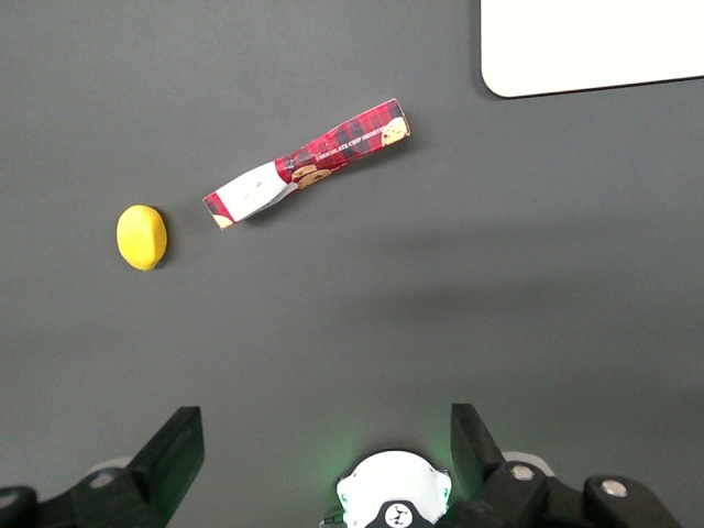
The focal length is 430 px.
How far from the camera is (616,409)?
2.108 ft

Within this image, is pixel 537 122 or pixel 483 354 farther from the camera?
pixel 483 354

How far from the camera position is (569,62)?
501 mm

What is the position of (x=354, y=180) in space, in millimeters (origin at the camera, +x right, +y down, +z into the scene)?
(0, -114, 550)

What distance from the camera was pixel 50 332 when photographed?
0.619 meters

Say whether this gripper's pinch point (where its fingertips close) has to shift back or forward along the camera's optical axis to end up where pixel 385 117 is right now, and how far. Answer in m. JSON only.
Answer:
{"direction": "forward", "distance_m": 0.323}

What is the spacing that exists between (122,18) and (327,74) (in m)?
0.247

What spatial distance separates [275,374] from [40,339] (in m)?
0.348

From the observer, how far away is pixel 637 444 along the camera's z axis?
0.658 meters

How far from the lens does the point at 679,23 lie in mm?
489

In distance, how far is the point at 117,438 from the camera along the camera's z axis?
67.4 centimetres

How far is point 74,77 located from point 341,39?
328 millimetres

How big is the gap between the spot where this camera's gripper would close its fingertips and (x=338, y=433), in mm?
546

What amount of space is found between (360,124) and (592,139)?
0.938ft

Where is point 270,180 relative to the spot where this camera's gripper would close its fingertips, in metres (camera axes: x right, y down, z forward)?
(-0.089, -0.158, 0.342)

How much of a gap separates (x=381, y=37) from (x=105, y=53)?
1.082 feet

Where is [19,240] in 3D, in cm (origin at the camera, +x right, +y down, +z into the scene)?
(-45.8, -4.0, 57.8)

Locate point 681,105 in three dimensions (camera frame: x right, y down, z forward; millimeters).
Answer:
(387, -196, 504)

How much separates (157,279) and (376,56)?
1.355 ft

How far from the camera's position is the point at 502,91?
1.662ft

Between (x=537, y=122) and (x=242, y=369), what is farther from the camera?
(x=242, y=369)

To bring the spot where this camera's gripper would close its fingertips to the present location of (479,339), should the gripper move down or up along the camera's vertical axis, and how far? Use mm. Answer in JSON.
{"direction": "down", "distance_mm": 49}

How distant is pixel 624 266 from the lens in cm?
57.7

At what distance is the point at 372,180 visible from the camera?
0.548 metres
